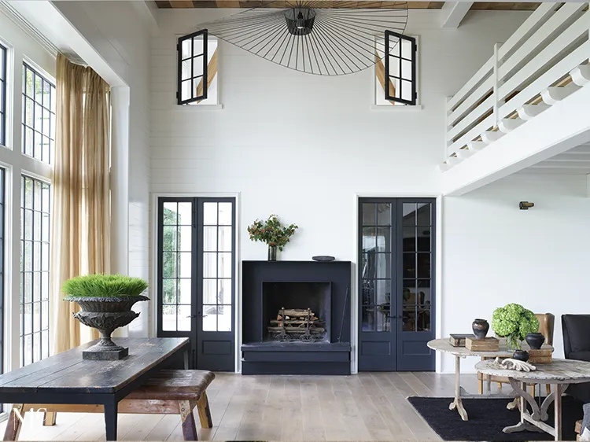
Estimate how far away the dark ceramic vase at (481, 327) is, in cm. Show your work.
Opposite edges: (480, 318), (480, 339)
True size ≈ 18.4 cm
Size in the image = 339 - 318 = 21 px
Focal length ≈ 580 px
Depth = focal length · true size / size in the image = 580 · 18.4 / 21 = 508.2 cm
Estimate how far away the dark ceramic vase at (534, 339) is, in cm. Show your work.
Opposite edges: (525, 339), (545, 339)
True size ≈ 16.5 cm
Size in the image = 545 - 525 = 20 px
Depth = focal length · true size / size in the image = 580 · 16.5 / 20 = 478.5 cm
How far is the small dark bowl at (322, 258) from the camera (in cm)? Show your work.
Opposite edges: (311, 258), (335, 258)
True size ≈ 30.0 cm
Size in the image = 335 - 311 = 24 px
Depth = focal length · true size / size in the image = 580 · 30.0 / 24 = 725.0 cm
